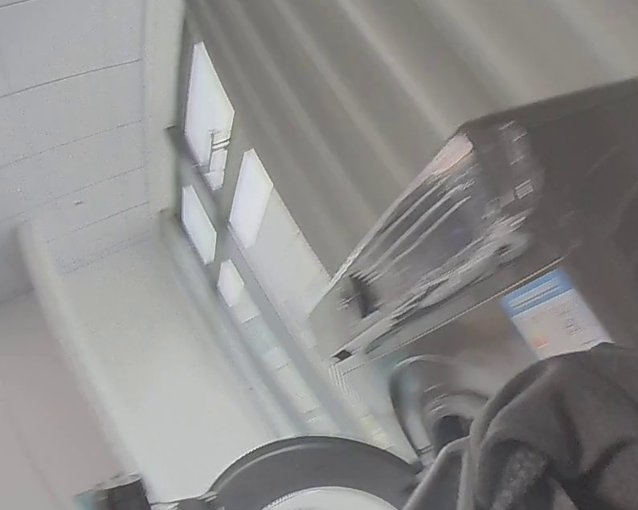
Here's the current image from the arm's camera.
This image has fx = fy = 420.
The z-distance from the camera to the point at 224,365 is 13.3 feet.
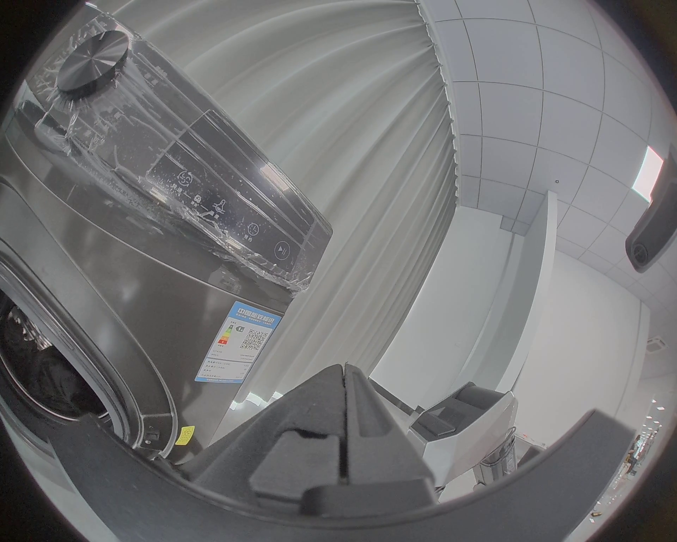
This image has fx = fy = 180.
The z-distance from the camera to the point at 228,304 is 0.5 feet.
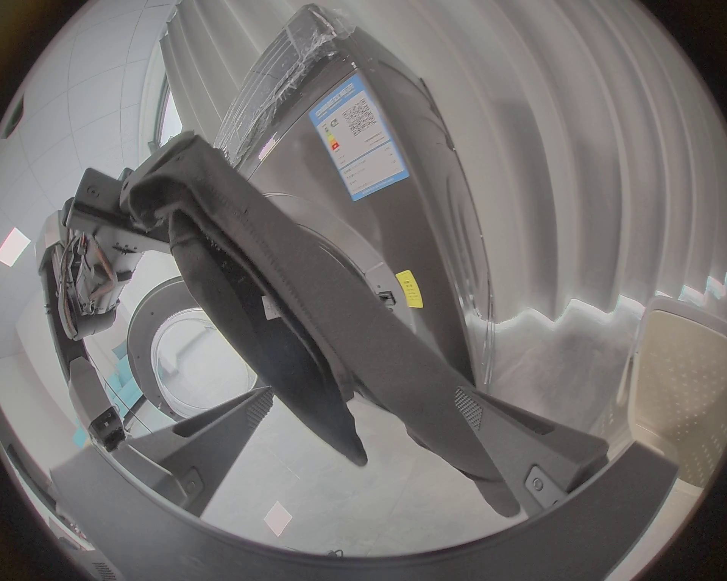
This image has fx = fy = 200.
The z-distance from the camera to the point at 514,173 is 1.3 feet.
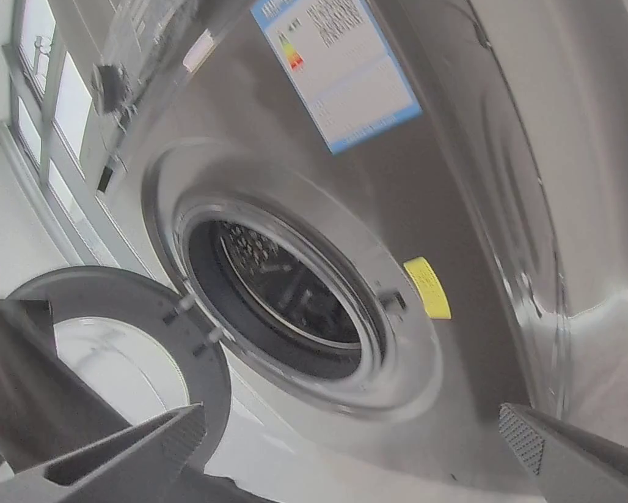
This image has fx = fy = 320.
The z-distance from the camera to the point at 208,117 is 0.8 feet.
